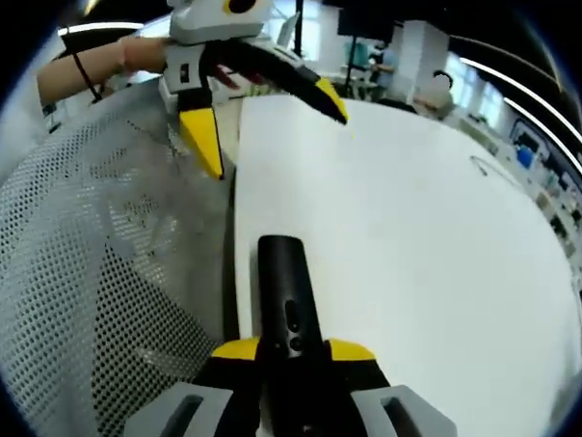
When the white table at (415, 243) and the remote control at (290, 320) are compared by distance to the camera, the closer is the remote control.
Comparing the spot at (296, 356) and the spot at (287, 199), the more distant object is the spot at (287, 199).
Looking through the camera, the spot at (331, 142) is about 335 mm away.
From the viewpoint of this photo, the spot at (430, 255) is 173 mm away.
